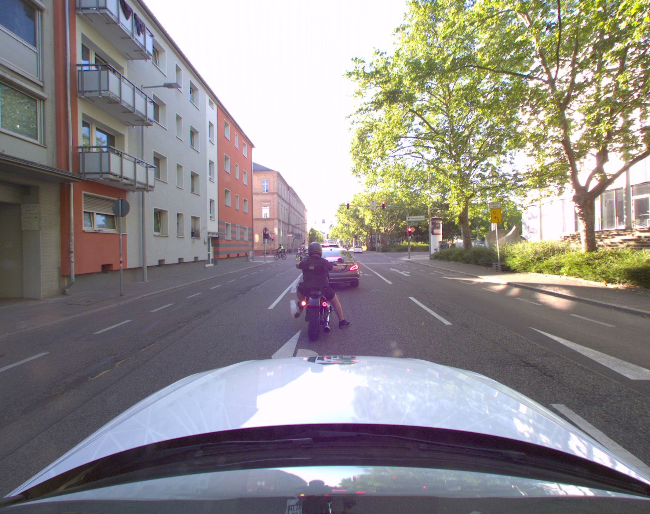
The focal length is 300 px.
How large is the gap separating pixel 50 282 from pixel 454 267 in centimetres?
1838

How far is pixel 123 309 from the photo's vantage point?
8173mm

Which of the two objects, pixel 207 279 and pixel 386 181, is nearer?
pixel 207 279

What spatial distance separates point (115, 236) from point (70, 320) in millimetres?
5750

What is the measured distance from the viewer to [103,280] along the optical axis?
1137 centimetres

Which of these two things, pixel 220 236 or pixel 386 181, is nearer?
pixel 220 236

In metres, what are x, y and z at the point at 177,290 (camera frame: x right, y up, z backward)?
(-5.64, -1.24, -11.51)

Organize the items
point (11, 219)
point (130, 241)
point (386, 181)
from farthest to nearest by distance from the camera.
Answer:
1. point (386, 181)
2. point (130, 241)
3. point (11, 219)

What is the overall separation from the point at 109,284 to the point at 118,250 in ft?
4.42

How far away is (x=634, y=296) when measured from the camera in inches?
304

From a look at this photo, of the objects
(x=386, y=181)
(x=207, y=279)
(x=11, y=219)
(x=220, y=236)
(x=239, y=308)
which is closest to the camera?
(x=239, y=308)

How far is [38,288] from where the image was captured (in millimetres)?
8998

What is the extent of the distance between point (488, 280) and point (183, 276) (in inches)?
571

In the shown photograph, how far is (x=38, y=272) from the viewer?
8977 mm

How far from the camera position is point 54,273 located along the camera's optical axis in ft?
30.7

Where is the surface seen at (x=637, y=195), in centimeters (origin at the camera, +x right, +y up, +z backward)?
(2244, 438, -2087)

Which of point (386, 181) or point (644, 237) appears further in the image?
point (386, 181)

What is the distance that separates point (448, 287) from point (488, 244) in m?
9.08

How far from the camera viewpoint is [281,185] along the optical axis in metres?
53.3

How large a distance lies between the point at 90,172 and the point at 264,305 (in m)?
7.83

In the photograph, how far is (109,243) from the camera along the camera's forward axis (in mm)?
11401

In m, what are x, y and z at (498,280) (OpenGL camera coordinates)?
(7.12, -0.93, -12.11)

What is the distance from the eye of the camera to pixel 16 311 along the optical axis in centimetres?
756
